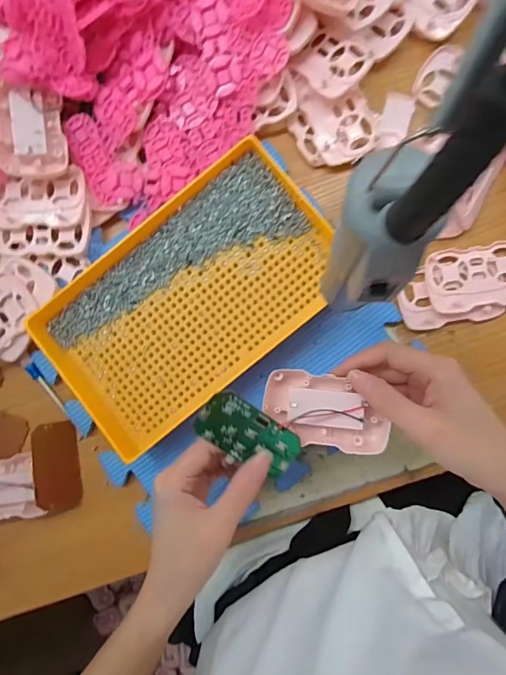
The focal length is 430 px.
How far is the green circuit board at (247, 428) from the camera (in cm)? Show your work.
Edge pixels: (203, 406), (289, 465)
Actual span: about 7.0 cm
Apparent span = sqrt((289 - 203)^2 + (465 - 406)^2) = 104 px
Distance = focal length * actual span / apparent span = 430 * 7.0 / 104 = 28.9 cm
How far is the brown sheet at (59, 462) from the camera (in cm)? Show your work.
Edge pixels: (51, 423), (61, 513)
Actual span: about 8.0 cm
Apparent span = sqrt((61 - 51)^2 + (513 - 423)^2) = 91 px
Distance = focal length * actual span / apparent span = 430 * 8.0 / 91 = 37.8 cm
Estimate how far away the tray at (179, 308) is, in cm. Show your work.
Edge pixels: (74, 394), (309, 202)
Actual span: about 25.9 cm
Apparent span = sqrt((309 - 74)^2 + (394 - 202)^2) = 303 px
Distance = focal length * actual span / apparent span = 430 * 25.9 / 303 = 36.8 cm
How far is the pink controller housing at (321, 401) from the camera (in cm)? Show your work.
Edge pixels: (262, 402), (391, 424)
Actual span: about 9.3 cm
Apparent span = sqrt((391 - 262)^2 + (424 - 402)^2) = 131 px
Distance = focal length * actual span / apparent span = 430 * 9.3 / 131 = 30.5 cm
